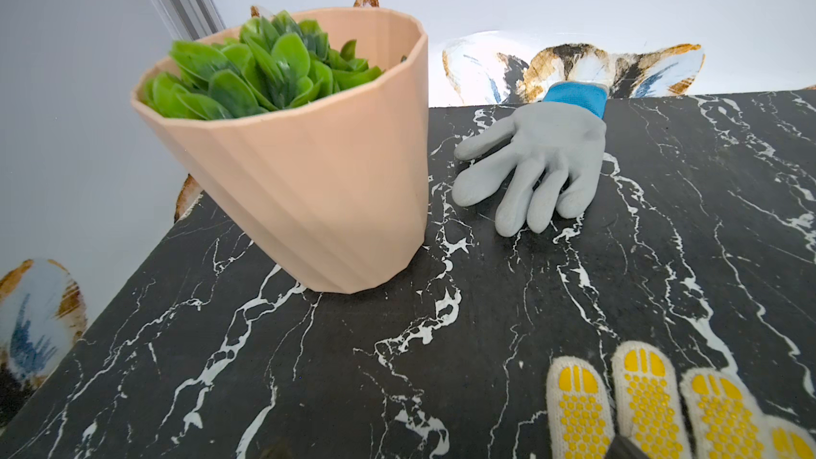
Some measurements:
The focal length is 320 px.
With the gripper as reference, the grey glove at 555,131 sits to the right.
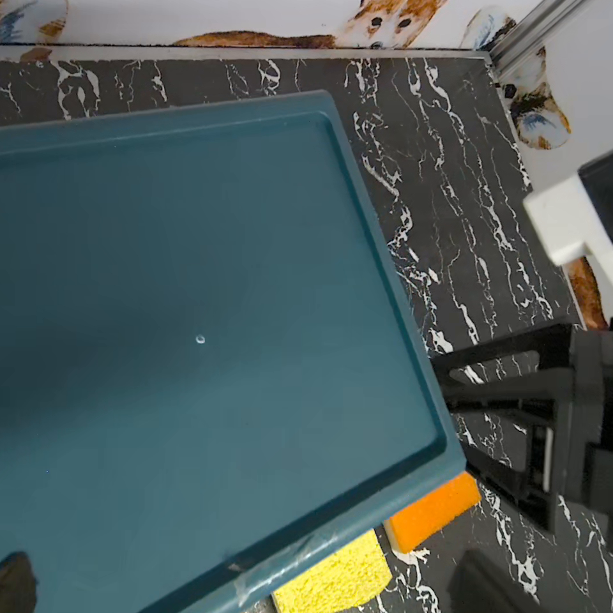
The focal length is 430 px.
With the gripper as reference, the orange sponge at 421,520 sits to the right.
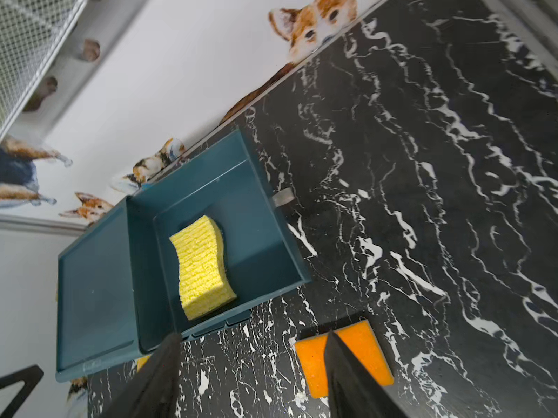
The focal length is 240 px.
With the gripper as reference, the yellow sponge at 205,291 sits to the left.
